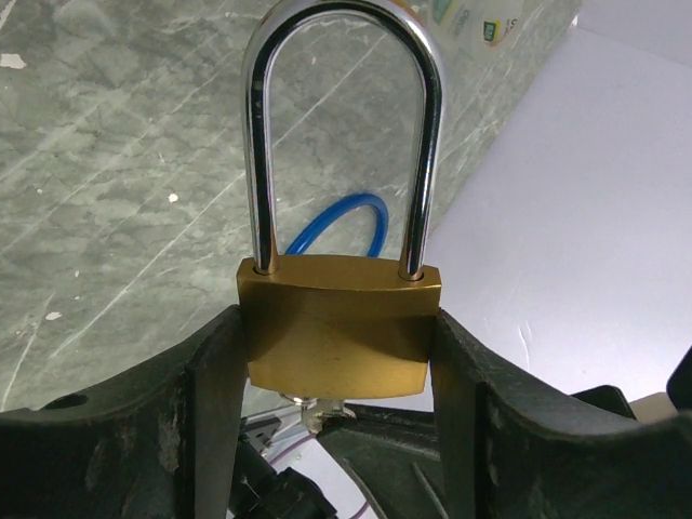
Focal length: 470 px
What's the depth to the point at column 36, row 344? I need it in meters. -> 0.273 meters.
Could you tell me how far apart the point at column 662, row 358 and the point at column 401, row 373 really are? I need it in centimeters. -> 64.8 centimeters.
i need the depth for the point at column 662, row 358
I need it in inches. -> 24.5 inches.
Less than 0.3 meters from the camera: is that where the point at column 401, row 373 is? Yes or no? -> Yes.
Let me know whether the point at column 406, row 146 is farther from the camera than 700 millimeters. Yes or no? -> No.
